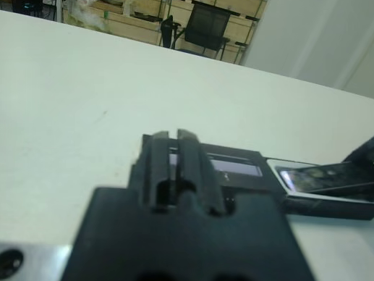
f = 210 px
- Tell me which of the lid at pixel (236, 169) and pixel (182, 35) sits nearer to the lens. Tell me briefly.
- The lid at pixel (236, 169), I think.
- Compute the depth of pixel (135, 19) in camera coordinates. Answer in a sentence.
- It's roughly 2.55 metres from the lens.
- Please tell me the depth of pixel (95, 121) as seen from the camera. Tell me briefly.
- Looks like 0.22 metres.
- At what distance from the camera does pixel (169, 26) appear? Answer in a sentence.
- That's 2.25 metres.
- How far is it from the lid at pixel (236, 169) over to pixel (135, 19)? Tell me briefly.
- About 2.87 metres, straight-line.
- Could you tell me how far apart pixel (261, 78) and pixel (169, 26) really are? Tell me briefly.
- Roughly 1.95 metres in a straight line.
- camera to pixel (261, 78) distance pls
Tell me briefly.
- About 0.62 metres from the camera.
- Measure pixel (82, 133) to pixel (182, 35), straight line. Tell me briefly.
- Roughly 2.70 metres.
